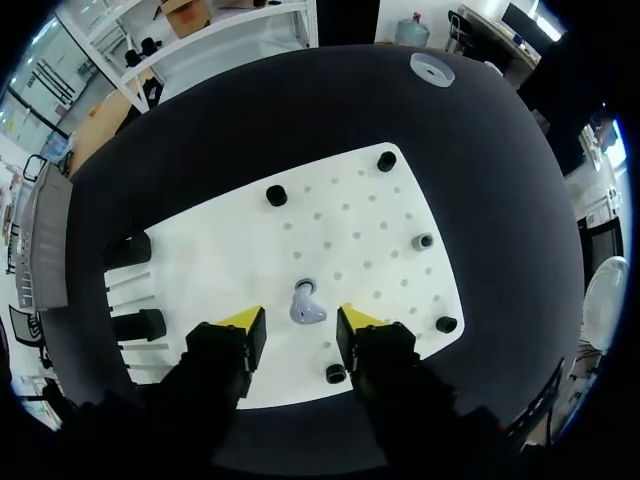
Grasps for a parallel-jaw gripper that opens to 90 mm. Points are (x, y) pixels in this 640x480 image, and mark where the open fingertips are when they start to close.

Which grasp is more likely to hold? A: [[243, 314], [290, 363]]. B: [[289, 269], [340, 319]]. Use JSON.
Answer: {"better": "B", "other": "misses"}

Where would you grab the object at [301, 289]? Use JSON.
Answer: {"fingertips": [[275, 302], [342, 292]]}

